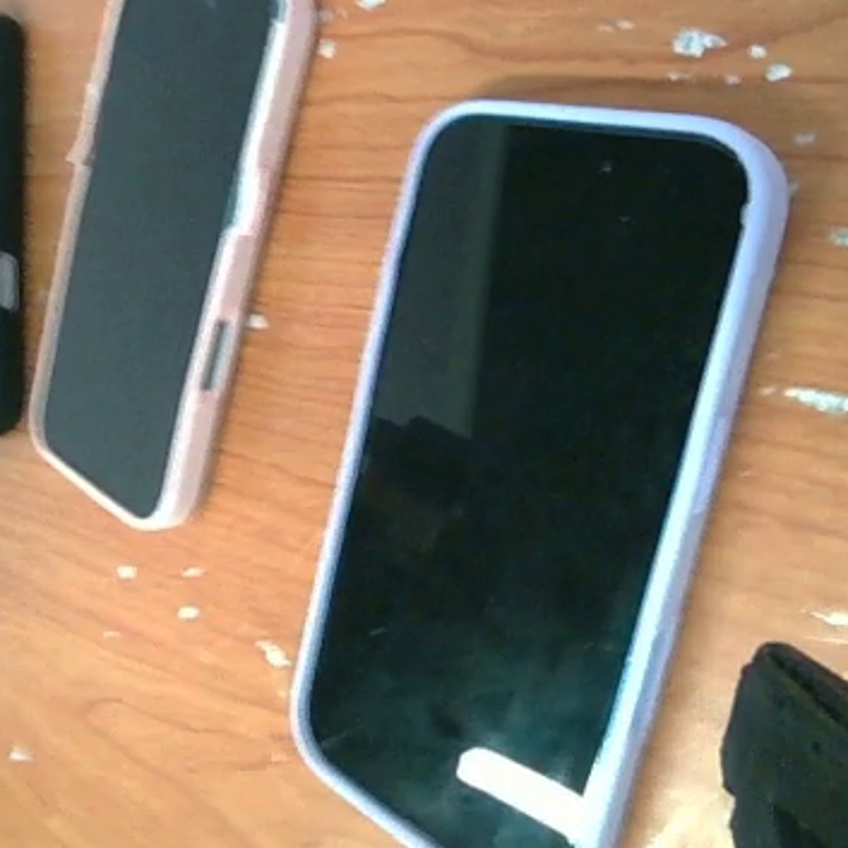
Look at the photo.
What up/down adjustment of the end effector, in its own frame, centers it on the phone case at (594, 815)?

It's 0.078 m down in the gripper's frame.

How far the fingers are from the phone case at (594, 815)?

About 0.099 m straight-line.

